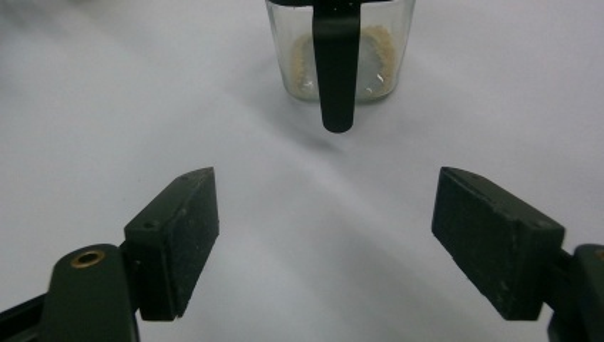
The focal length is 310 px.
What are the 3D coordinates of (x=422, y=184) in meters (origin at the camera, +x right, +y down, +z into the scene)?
(0.063, 0.007, 0.161)

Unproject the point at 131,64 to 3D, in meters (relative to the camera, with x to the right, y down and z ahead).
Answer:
(-0.134, -0.084, 0.244)

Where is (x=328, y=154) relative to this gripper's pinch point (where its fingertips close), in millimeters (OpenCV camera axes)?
(7, -16, 66)

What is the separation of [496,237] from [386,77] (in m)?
0.127

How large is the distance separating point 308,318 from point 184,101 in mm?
162

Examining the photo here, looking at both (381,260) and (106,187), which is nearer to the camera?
(381,260)

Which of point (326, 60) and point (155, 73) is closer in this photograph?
point (326, 60)

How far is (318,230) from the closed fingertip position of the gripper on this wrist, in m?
0.049

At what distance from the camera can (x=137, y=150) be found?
0.648ft

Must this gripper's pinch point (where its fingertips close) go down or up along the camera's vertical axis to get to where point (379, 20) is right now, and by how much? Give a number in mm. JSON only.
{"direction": "up", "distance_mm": 77}

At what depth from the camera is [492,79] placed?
192mm

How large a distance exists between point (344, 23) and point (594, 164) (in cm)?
14.5

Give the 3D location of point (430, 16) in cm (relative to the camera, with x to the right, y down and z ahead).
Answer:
(9.7, -11.6, 23.1)

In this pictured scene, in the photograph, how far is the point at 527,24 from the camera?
0.213 m

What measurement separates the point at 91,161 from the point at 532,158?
0.258m

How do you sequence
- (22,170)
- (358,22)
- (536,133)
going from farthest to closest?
(22,170)
(536,133)
(358,22)

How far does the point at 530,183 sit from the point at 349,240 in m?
0.095

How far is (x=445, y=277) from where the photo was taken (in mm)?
136

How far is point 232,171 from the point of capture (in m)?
0.180

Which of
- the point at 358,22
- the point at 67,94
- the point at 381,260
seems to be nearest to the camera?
the point at 358,22

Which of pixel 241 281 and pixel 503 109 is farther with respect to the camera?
pixel 503 109

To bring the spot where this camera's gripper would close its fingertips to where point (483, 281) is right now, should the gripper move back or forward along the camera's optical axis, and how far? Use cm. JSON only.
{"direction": "back", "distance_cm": 3.6}

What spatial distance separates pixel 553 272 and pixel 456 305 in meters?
0.076

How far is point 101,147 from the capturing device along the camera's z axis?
0.203 m

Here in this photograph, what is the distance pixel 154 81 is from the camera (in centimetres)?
23.0

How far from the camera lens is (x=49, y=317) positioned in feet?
0.158

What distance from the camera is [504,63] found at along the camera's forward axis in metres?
0.197
